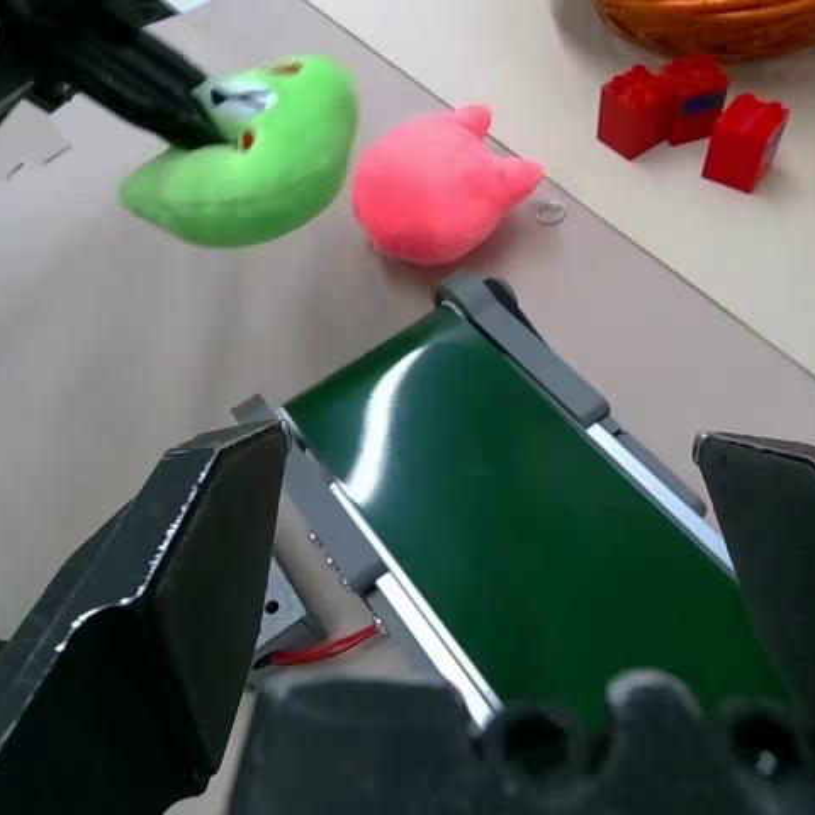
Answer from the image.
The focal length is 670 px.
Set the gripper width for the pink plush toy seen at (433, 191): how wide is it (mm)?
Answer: 78 mm
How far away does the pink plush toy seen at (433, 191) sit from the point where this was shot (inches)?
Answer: Maybe 13.5 in.
